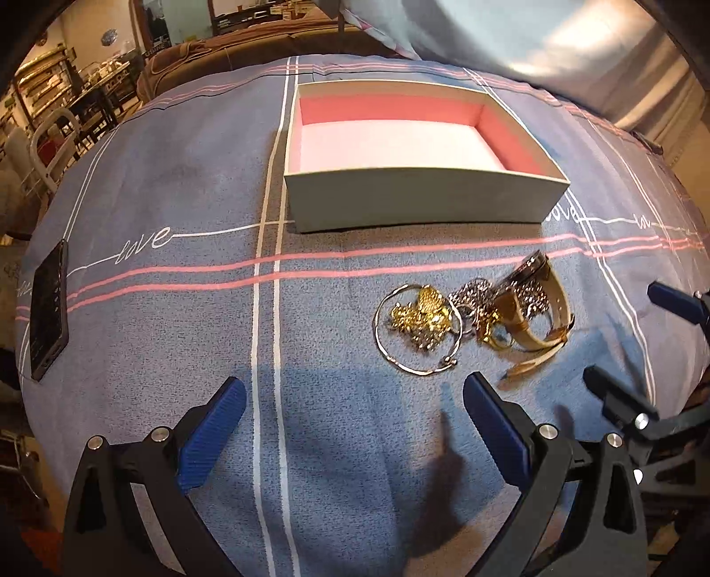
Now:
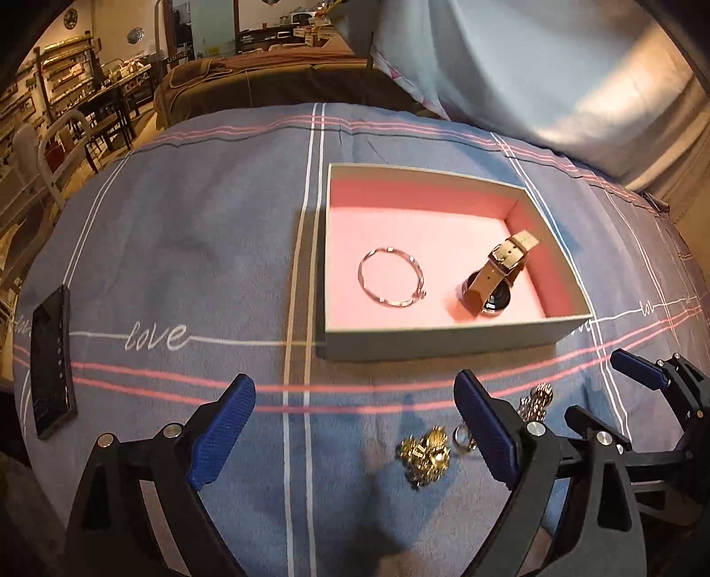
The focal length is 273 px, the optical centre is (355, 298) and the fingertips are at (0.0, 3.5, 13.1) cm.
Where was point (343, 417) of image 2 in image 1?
[313, 280]
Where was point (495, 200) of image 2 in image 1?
[462, 106]
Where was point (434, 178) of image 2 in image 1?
[398, 87]
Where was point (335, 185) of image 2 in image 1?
[304, 103]
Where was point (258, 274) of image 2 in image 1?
[236, 184]
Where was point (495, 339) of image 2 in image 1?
[468, 198]
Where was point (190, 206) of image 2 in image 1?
[176, 148]
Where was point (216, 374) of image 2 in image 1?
[194, 259]
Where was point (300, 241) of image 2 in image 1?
[275, 153]
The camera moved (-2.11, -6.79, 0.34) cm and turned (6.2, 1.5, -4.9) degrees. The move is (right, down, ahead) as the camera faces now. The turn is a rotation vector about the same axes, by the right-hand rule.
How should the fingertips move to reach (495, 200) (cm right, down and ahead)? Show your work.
In image 1: (462, 106)
Lens distortion: too large to triangulate
Estimated depth ~ 23.8 cm
Right of the camera ~ 14.3 cm
Down from the camera ~ -9.9 cm
From the fingertips = (right, down, depth) - fingertips = (14.3, -9.9, 23.8) - (0.0, 3.5, 13.1) = (14.3, -13.4, 10.7) cm
Between the fingers? no
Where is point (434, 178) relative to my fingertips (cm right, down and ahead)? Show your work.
In image 1: (398, 87)
Lens distortion: too large to triangulate
Estimated depth ~ 21.9 cm
Right of the camera ~ 7.0 cm
Down from the camera ~ -10.7 cm
From the fingertips = (right, down, depth) - fingertips = (7.0, -10.7, 21.9) - (0.0, 3.5, 13.1) = (7.0, -14.2, 8.8) cm
Between the fingers? no
